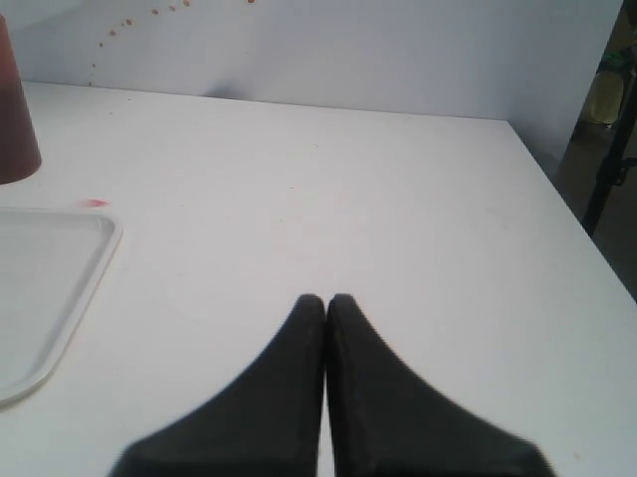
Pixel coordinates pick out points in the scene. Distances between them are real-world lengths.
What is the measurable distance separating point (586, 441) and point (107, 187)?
0.455 m

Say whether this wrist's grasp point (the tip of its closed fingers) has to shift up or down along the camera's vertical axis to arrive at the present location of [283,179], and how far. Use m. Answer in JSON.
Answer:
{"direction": "up", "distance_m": 0.076}

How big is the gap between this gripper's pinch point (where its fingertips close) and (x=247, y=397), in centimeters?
5.1

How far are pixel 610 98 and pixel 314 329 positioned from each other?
3156mm

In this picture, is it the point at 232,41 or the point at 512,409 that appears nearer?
the point at 512,409

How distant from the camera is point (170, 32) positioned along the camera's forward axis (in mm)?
669

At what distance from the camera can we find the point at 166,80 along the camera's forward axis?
0.713 m

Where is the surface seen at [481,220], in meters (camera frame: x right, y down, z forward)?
(0.166, 0.003, 0.500)

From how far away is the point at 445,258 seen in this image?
44.1cm

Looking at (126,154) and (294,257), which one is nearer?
(294,257)

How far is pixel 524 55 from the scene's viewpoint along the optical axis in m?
0.673

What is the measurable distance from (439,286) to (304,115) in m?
0.370

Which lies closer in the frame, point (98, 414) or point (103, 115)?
point (98, 414)

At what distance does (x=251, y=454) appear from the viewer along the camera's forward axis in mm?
53

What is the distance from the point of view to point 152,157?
55.8cm

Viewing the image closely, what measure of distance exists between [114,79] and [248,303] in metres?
0.494

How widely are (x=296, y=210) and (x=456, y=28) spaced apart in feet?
1.180

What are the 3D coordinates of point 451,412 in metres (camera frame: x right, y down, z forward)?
(0.018, 0.026, 0.066)

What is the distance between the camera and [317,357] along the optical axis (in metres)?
0.088

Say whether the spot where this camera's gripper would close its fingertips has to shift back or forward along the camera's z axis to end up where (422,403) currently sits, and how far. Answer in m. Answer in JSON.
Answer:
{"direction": "back", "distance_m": 0.051}

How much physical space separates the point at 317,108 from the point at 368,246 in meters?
0.334

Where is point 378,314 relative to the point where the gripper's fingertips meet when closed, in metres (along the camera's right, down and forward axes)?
(0.045, 0.041, 0.256)

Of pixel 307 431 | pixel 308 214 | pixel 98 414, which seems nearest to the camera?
pixel 307 431

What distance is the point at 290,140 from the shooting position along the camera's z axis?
622mm

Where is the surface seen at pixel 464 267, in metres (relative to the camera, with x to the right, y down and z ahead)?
(0.129, 0.044, 0.433)

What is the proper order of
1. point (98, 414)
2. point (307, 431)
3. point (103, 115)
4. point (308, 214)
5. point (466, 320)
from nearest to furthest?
point (307, 431), point (98, 414), point (466, 320), point (308, 214), point (103, 115)

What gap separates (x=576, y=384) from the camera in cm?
33.7
